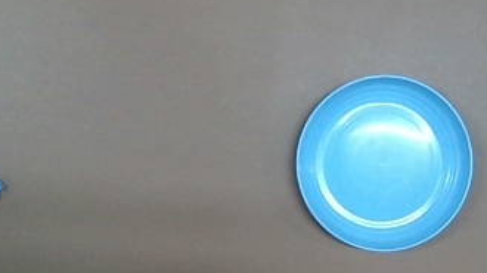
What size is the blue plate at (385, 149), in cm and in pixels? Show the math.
True size ≈ 19.6 cm
Opposite edges: (384, 75), (384, 250)
Size in pixels = 250 - 75 = 175 px
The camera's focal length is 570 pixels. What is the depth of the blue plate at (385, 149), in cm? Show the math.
Distance from the camera = focal length × true size / size in pixels = 570 × 19.6 / 175 = 63.8 cm
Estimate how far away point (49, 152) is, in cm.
65.5
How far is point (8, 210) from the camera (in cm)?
65.7
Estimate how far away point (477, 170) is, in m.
0.663
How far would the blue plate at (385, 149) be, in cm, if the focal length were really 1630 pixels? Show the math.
Distance from the camera = focal length × true size / size in pixels = 1630 × 19.6 / 175 = 182.6 cm
